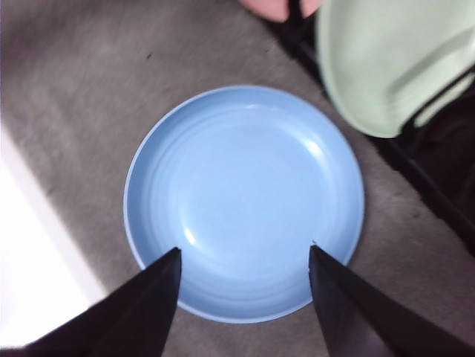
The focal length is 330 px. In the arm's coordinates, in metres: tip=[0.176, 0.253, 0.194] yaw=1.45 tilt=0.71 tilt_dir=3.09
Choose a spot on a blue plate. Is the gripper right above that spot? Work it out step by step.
Blue plate: at (243, 178)
Going straight down, the gripper lands at: (254, 279)
Gap right in the picture ≈ -0.010 m
Gap up in the picture ≈ 0.088 m
Picture right, in the arm's axes = (cos(yaw), sin(yaw)) = (cos(1.45), sin(1.45)) = (0.121, 0.993)
Picture up, in the arm's axes = (-sin(yaw), cos(yaw)) = (-0.993, 0.121)
Move = gap right × picture right + gap up × picture up = -0.010 × (0.121, 0.993) + 0.088 × (-0.993, 0.121) = (-0.089, 0.001) m
Target = tip + move = (0.176, 0.253) + (-0.089, 0.001) = (0.087, 0.254) m
Length of the move = √((-0.089)² + 0.001²) = 0.089 m
Lined up (within 0.02 m)? 0.089 ≥ 0.02, so no
